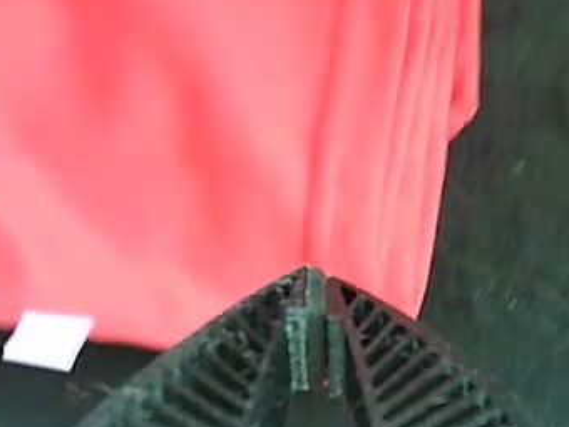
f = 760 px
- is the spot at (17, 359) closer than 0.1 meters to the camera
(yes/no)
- no
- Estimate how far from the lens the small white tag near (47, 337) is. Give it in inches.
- about 8.7 inches
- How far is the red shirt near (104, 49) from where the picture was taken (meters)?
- about 0.218 meters
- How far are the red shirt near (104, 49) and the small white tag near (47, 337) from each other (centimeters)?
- about 8.2 centimeters
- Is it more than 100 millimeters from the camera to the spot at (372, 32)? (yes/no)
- yes
